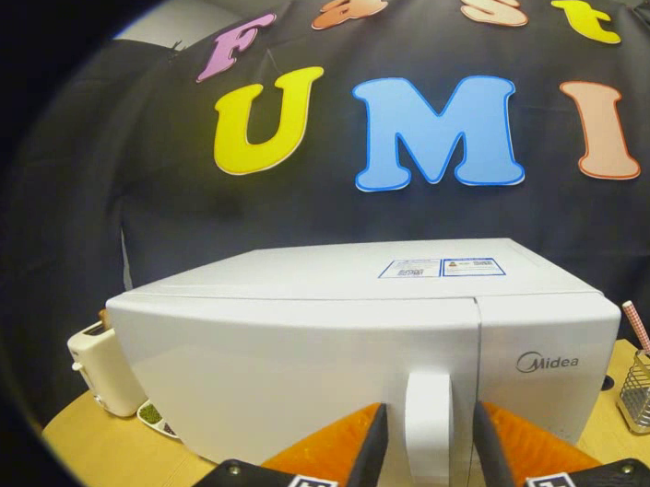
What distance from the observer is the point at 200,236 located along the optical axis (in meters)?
0.802

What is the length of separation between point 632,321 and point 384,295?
31.3 cm

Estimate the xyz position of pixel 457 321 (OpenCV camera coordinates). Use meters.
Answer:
(0.053, 0.036, 0.110)

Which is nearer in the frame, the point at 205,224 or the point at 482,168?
the point at 482,168

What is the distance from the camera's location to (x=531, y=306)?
0.348 feet

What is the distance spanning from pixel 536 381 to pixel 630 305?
9.95 inches

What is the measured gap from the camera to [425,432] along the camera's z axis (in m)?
0.093

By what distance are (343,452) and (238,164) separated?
76.4 centimetres

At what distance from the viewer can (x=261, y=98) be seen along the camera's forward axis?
2.350 ft

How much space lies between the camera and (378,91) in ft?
1.931

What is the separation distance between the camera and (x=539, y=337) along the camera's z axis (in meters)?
0.096

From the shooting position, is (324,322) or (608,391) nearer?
(324,322)

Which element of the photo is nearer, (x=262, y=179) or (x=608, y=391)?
(x=608, y=391)

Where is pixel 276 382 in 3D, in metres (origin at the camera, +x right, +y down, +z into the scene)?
(-0.032, 0.082, 0.148)

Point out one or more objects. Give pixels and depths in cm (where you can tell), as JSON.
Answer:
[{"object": "door handle", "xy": [428, 438], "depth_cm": 9.2}, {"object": "narrower control panel", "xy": [549, 369], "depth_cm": 9.5}, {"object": "cream-coloured toaster", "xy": [102, 369]}, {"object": "checked pink-and-white stick", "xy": [636, 325], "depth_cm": 18.7}, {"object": "microwave", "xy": [351, 360], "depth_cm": 12.9}, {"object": "small white dish", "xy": [153, 417]}]

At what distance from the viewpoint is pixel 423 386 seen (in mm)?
111

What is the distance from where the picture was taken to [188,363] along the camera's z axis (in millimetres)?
178

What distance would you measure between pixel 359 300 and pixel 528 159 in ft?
1.726
